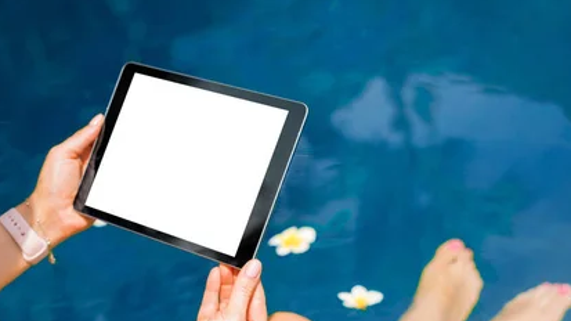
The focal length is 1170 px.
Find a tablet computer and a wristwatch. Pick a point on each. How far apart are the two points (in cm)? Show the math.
Tablet computer: at (191, 162), depth ≈ 123.3 cm
Wristwatch: at (25, 237), depth ≈ 127.8 cm
Offset across the image ≈ 20.0 cm
Depth offset = 127.8 − 123.3 = 4.5 cm
Distance = √(offset across the image² + depth offset²) = √(20.0² + 4.5²) = 20.5 cm
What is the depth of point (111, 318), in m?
1.565
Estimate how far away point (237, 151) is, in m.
1.197
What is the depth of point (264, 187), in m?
1.171
